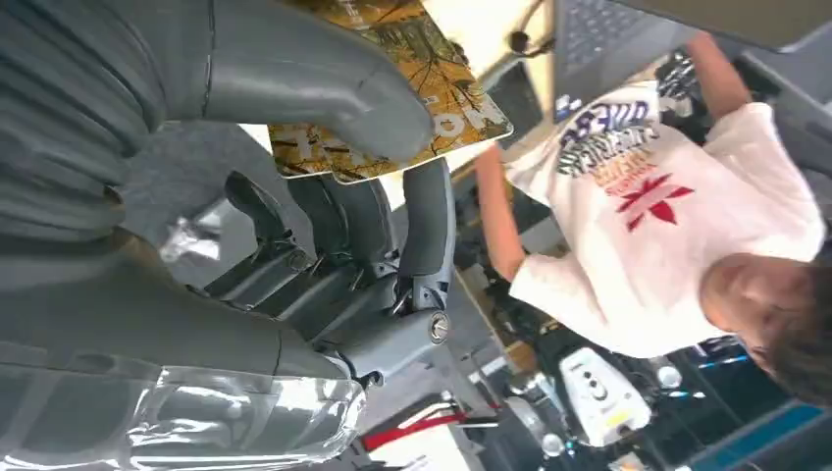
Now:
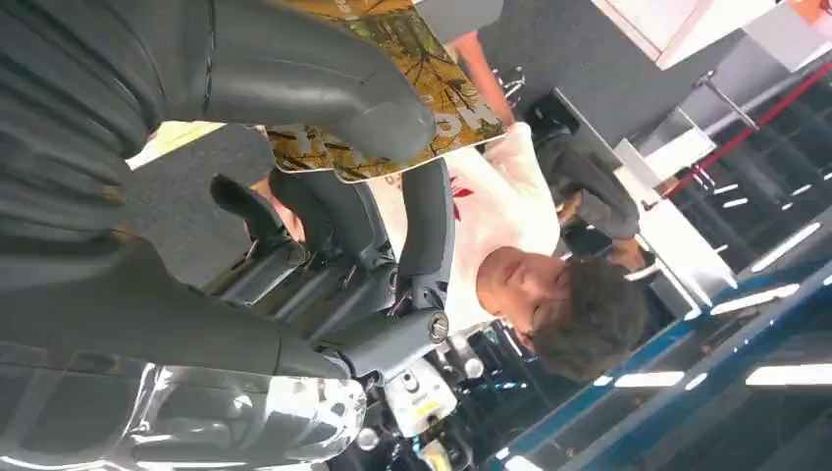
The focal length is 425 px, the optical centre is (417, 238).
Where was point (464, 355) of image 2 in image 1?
[656, 363]
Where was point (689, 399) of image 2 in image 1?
out of view
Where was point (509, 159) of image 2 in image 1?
[742, 148]
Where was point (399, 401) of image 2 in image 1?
[587, 409]
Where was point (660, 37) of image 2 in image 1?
out of view
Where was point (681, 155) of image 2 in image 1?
out of view
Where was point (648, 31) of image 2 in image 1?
out of view
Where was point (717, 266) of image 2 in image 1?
out of view
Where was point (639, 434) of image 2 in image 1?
out of view
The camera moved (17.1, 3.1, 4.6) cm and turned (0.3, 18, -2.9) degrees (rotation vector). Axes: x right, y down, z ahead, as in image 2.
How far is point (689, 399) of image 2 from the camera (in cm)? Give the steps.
Same point in image 1: out of view, so can't triangulate
Estimated depth ≈ 375.4 cm
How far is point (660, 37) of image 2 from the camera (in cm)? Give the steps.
Same point in image 1: out of view, so can't triangulate
Estimated depth ≈ 58.9 cm
